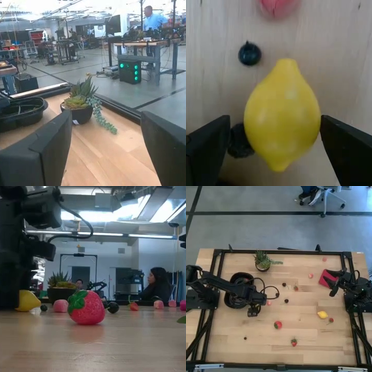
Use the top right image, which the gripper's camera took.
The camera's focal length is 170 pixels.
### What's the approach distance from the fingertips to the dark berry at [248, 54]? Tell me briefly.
14 millimetres from the fingertips.

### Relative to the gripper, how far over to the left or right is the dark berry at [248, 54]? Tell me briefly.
18 millimetres left, more or less.

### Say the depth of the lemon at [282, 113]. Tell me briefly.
I'd estimate 90 millimetres.

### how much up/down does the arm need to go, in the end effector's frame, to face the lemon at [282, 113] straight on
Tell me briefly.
Shift 15 millimetres up to line up.

